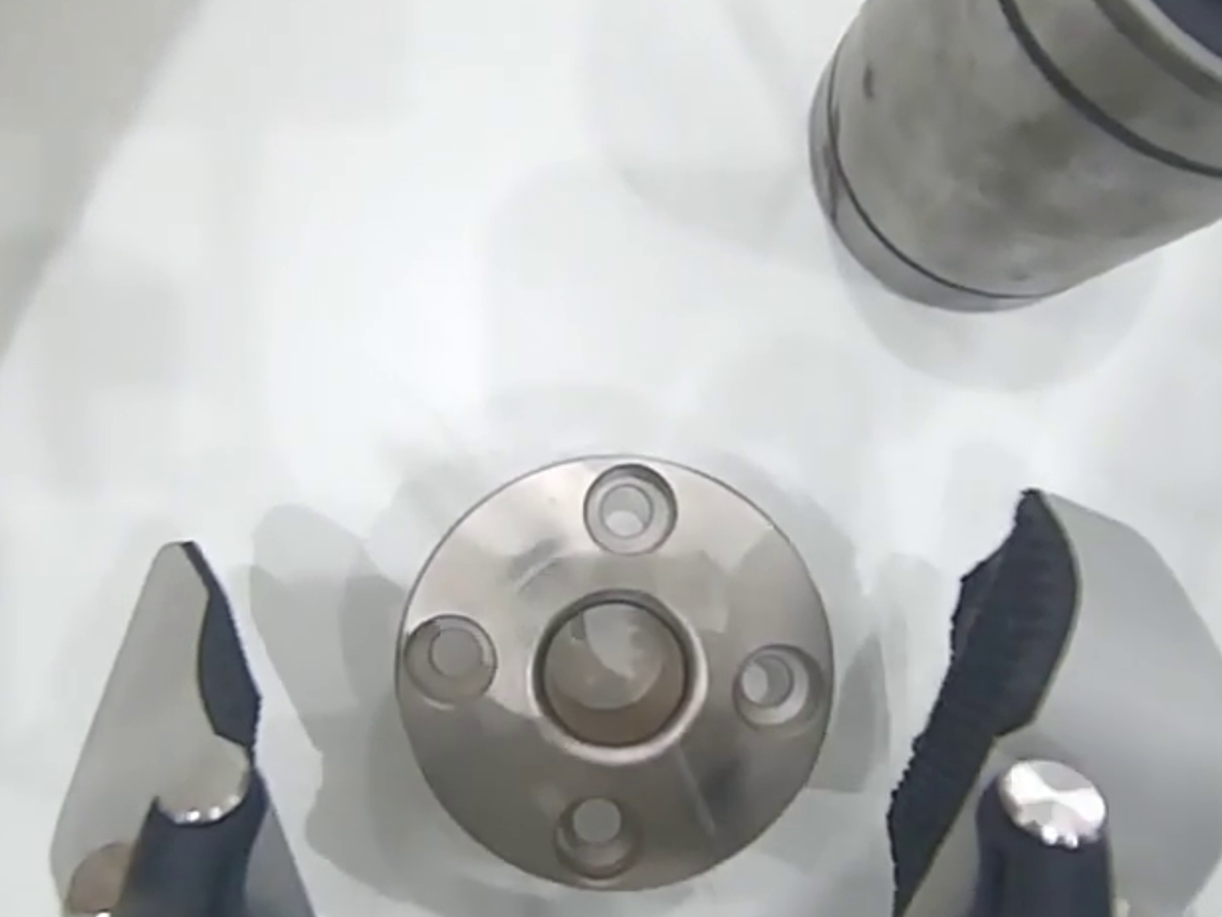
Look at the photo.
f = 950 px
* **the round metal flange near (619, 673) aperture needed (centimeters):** 5.2
